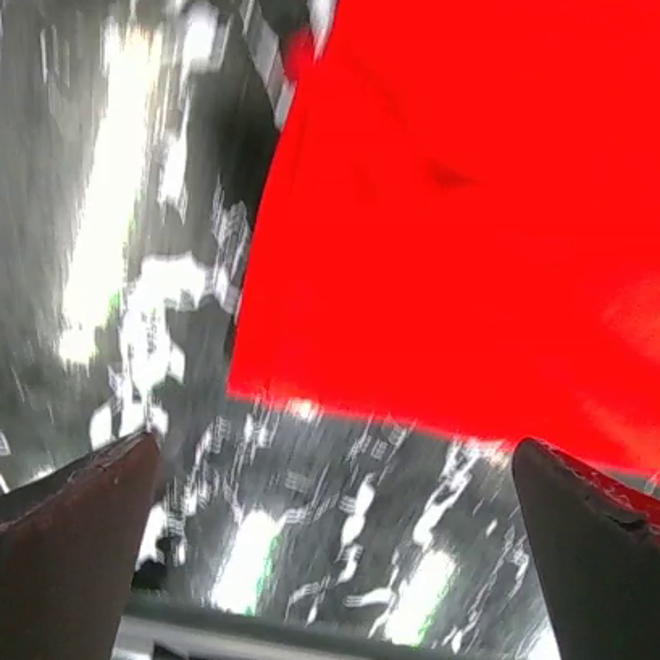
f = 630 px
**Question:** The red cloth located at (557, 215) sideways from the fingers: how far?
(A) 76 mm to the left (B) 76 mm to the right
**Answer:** (B)

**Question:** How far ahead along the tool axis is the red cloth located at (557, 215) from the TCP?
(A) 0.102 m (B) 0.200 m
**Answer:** (A)

